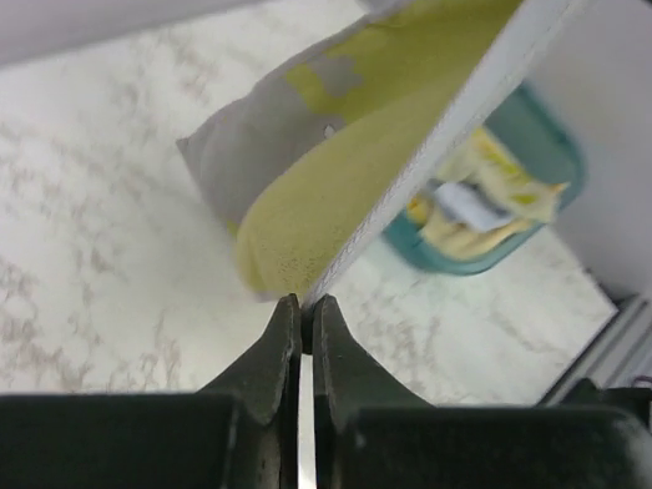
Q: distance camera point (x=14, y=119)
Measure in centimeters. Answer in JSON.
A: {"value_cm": 54.6}
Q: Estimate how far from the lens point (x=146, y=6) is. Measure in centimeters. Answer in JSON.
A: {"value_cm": 64.2}
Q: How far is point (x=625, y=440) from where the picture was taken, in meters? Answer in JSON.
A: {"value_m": 0.033}
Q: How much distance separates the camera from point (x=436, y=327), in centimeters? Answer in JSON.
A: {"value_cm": 62.7}
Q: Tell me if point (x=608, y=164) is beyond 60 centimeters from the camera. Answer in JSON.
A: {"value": true}
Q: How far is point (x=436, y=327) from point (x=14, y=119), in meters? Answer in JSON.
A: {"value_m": 0.563}
